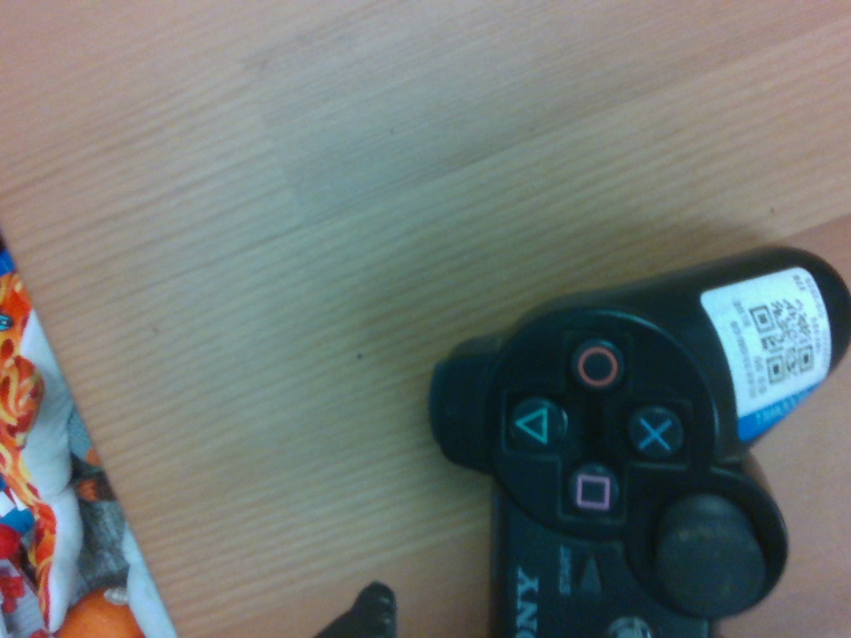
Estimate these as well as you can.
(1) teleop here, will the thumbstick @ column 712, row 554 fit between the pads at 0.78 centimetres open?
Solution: no
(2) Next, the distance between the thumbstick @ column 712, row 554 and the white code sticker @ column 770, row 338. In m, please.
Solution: 0.044 metres
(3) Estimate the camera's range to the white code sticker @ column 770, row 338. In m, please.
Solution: 0.162 metres
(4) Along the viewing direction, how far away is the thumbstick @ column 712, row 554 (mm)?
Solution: 150 millimetres
